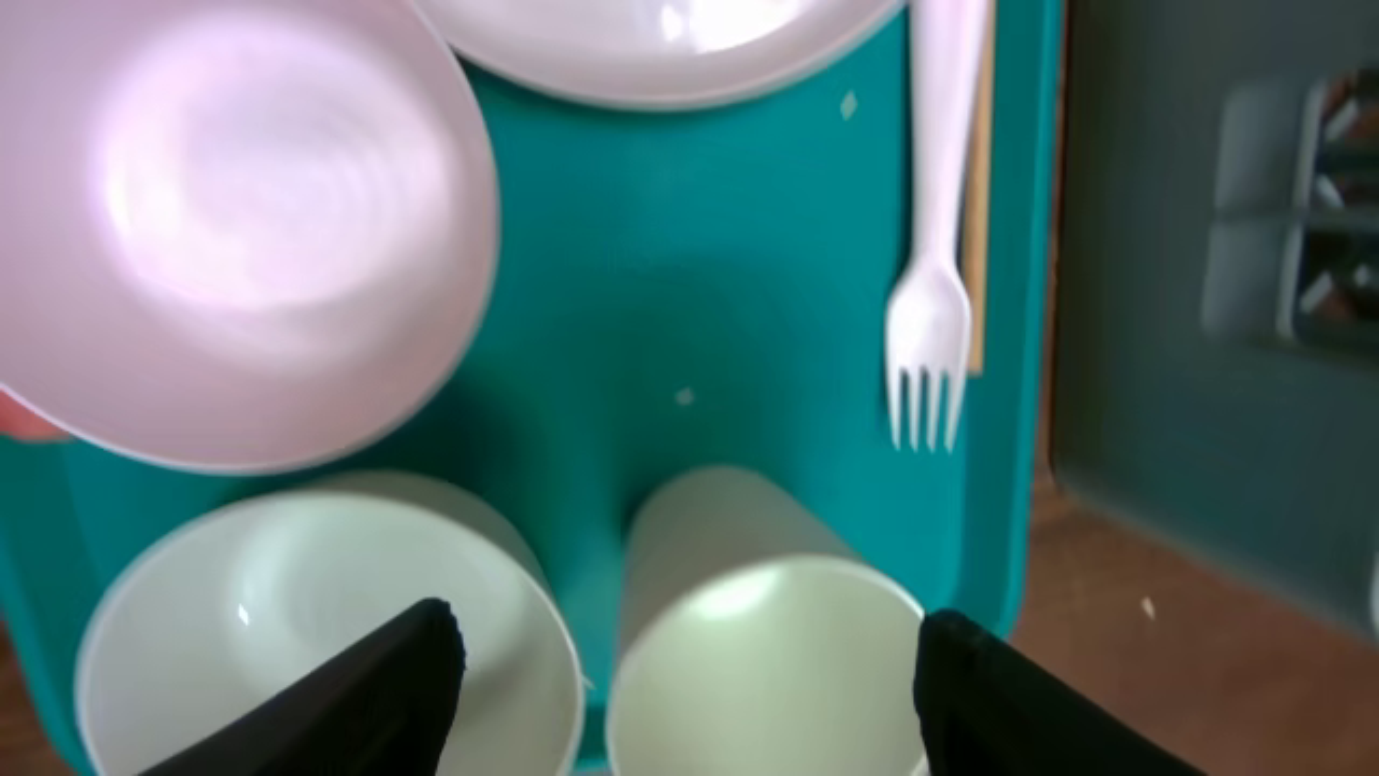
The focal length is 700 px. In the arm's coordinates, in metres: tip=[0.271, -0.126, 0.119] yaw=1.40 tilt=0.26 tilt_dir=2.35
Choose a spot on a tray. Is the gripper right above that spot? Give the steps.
Tray: pixel (677, 352)
Going straight down, the gripper lands at: (626, 402)
Offset right in the picture: about 0.016 m
Offset up in the picture: about 0.016 m
Picture right, in the arm's axes = (cos(yaw), sin(yaw)) = (cos(1.40), sin(1.40)) = (0.170, 0.985)
Picture up, in the arm's axes = (-sin(yaw), cos(yaw)) = (-0.985, 0.170)
Move = offset right * picture right + offset up * picture up = 0.016 * (0.170, 0.985) + 0.016 * (-0.985, 0.170) = (-0.013, 0.018) m
Goal = tip + move = (0.271, -0.126) + (-0.013, 0.018) = (0.258, -0.108) m
Distance to move = sqrt((-0.013)^2 + 0.018^2) = 0.022 m
Lined up (within 0.02 m)? 0.022 >= 0.02, so no
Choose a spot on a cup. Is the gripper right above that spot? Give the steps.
Cup: pixel (763, 680)
Going straight down, the gripper lands at: (626, 402)
Offset right in the picture: about 0.036 m
Offset up in the picture: about -0.073 m
Picture right, in the arm's axes = (cos(yaw), sin(yaw)) = (cos(1.40), sin(1.40)) = (0.170, 0.985)
Picture up, in the arm's axes = (-sin(yaw), cos(yaw)) = (-0.985, 0.170)
Move = offset right * picture right + offset up * picture up = 0.036 * (0.170, 0.985) + (-0.073) * (-0.985, 0.170) = (0.078, 0.023) m
Goal = tip + move = (0.271, -0.126) + (0.078, 0.023) = (0.349, -0.103) m
Distance to move = sqrt(0.078^2 + 0.023^2) = 0.081 m
Lined up (within 0.02 m)? 0.081 >= 0.02, so no
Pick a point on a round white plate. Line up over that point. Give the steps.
Round white plate: pixel (658, 54)
Going straight down, the gripper lands at: (626, 402)
Offset right in the picture: about 0.008 m
Offset up in the picture: about 0.098 m
Picture right, in the arm's axes = (cos(yaw), sin(yaw)) = (cos(1.40), sin(1.40)) = (0.170, 0.985)
Picture up, in the arm's axes = (-sin(yaw), cos(yaw)) = (-0.985, 0.170)
Move = offset right * picture right + offset up * picture up = 0.008 * (0.170, 0.985) + 0.098 * (-0.985, 0.170) = (-0.095, 0.025) m
Goal = tip + move = (0.271, -0.126) + (-0.095, 0.025) = (0.176, -0.101) m
Distance to move = sqrt((-0.095)^2 + 0.025^2) = 0.098 m
Lined up before the move (within 0.02 m)? 0.098 >= 0.02, so no
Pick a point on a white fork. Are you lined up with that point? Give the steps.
White fork: pixel (931, 309)
Going straight down, the gripper lands at: (626, 402)
Offset right in the picture: about 0.092 m
Offset up in the picture: about 0.029 m
Picture right, in the arm's axes = (cos(yaw), sin(yaw)) = (cos(1.40), sin(1.40)) = (0.170, 0.985)
Picture up, in the arm's axes = (-sin(yaw), cos(yaw)) = (-0.985, 0.170)
Move = offset right * picture right + offset up * picture up = 0.092 * (0.170, 0.985) + 0.029 * (-0.985, 0.170) = (-0.013, 0.096) m
Goal = tip + move = (0.271, -0.126) + (-0.013, 0.096) = (0.258, -0.030) m
Distance to move = sqrt((-0.013)^2 + 0.096^2) = 0.097 m
Lined up (within 0.02 m)? 0.097 >= 0.02, so no
